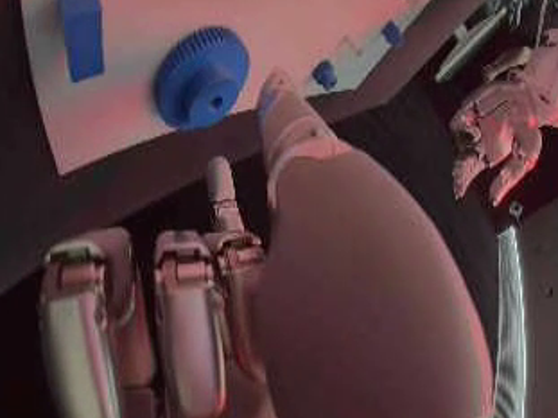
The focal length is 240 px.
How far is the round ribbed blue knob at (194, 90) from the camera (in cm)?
12.2
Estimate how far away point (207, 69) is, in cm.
11.9
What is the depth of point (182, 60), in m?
0.109
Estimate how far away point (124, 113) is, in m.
0.119
